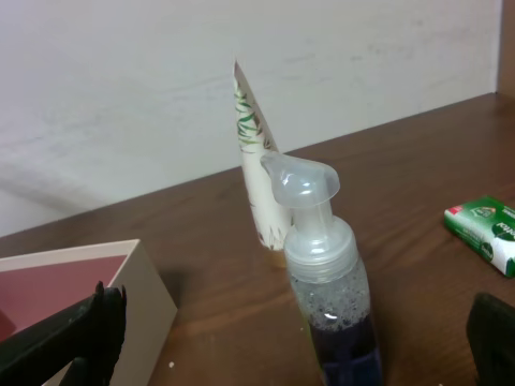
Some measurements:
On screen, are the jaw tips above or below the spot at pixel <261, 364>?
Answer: Above.
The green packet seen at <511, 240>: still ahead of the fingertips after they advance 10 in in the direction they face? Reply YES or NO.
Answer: NO.
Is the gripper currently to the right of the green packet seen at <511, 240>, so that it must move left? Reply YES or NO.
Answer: NO.
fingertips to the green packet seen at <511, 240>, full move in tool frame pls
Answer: 7.3 in right, then 3.6 in down, then 7.3 in forward.
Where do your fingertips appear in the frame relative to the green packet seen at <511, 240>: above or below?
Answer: Below.
